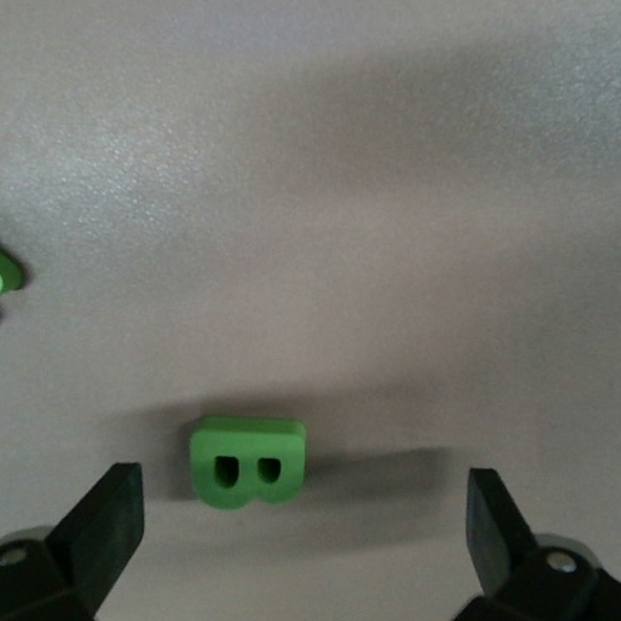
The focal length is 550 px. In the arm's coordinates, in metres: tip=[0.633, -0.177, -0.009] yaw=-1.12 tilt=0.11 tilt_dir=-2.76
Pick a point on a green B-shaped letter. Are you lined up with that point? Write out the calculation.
Green B-shaped letter: at (247, 459)
Where the gripper would land: (306, 494)
Error right in the image ≈ -0.014 m
Error up in the image ≈ 0.020 m
Image right, in the arm's axes = (cos(yaw), sin(yaw)) = (cos(-1.12), sin(-1.12)) = (0.436, -0.900)
Image up, in the arm's axes = (-sin(yaw), cos(yaw)) = (0.900, 0.436)
Move = error right × image right + error up × image up = -0.014 × (0.436, -0.900) + 0.020 × (0.900, 0.436) = (0.012, 0.021) m
New position = tip + move = (0.633, -0.177) + (0.012, 0.021) = (0.645, -0.156) m
Length of the move = √(0.012² + 0.021²) = 0.024 m
Lined up (within 0.02 m)? 0.024 ≥ 0.02, so no
